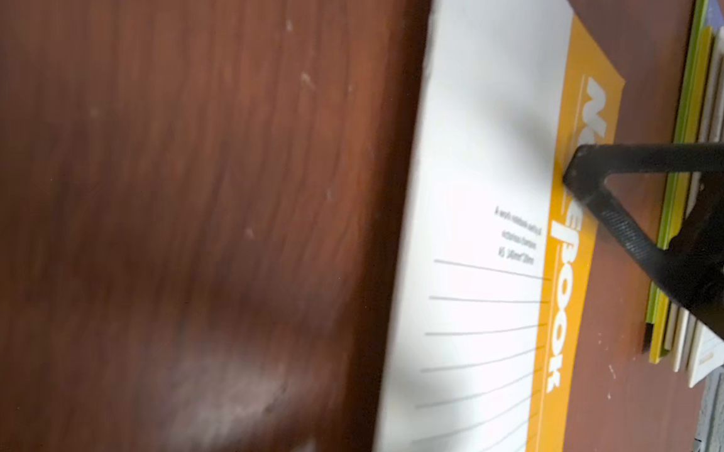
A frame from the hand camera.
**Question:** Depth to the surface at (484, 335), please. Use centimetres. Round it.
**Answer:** Roughly 13 centimetres.

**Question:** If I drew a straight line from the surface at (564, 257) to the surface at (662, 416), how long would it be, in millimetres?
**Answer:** Roughly 301 millimetres in a straight line.

